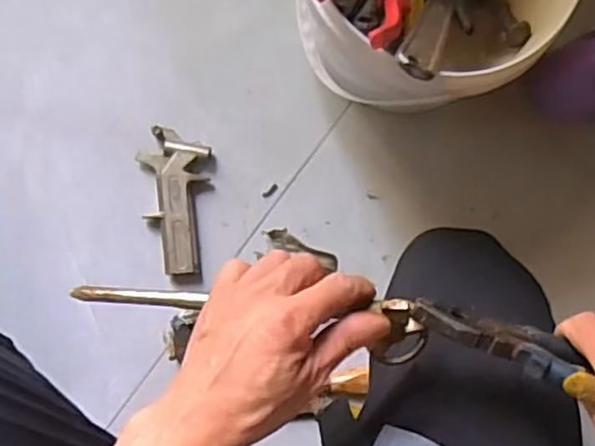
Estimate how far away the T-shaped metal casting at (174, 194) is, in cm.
66.1
